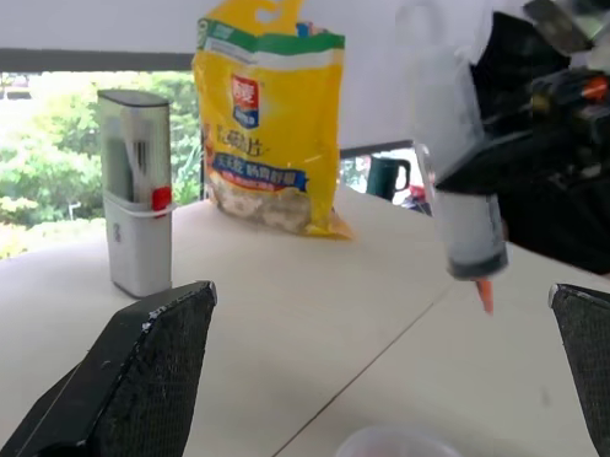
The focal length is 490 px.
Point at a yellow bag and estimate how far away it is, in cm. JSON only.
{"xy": [266, 76], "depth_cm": 55.0}
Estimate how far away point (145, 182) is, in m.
0.41
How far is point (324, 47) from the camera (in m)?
0.56
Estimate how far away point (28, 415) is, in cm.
6.0
